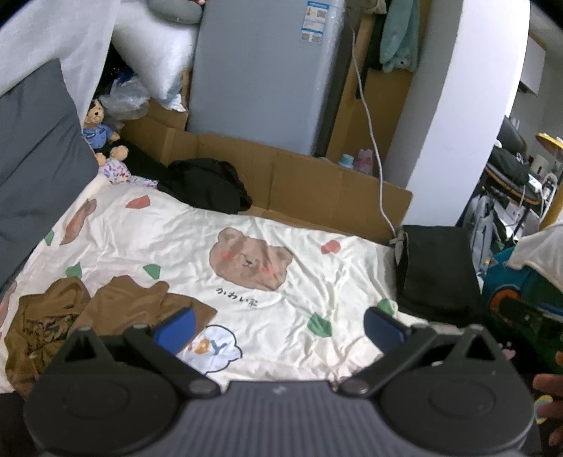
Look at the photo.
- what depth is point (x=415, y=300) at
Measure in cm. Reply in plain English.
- The distance between the lens and point (x=415, y=300) is 61.3 cm.
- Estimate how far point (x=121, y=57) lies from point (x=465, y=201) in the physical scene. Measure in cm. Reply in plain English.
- Point (x=465, y=201) and point (x=121, y=57) are 139.1 cm apart.
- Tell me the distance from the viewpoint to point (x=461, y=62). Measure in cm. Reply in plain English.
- From the viewpoint of this photo, point (x=461, y=62) is 44.7 cm away.
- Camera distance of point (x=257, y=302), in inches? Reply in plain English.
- Relative to the camera, point (x=257, y=302) sits at a depth of 22.4 in.
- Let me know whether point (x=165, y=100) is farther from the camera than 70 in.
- Nope.
